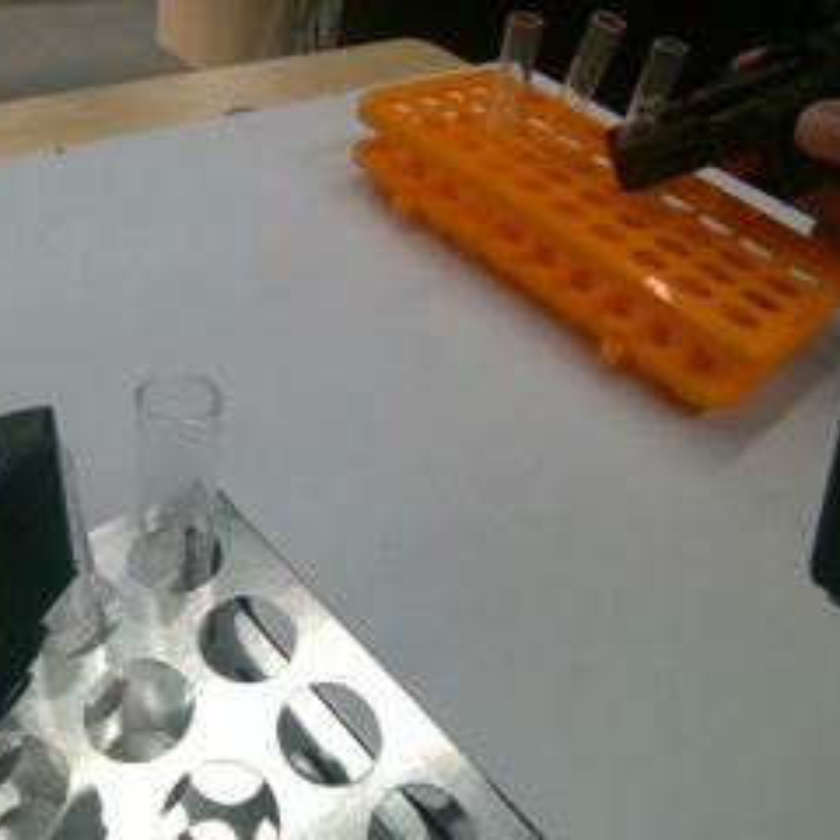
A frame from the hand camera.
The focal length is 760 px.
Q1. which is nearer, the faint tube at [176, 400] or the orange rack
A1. The faint tube.

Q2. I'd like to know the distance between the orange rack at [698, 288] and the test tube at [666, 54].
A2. 4 in.

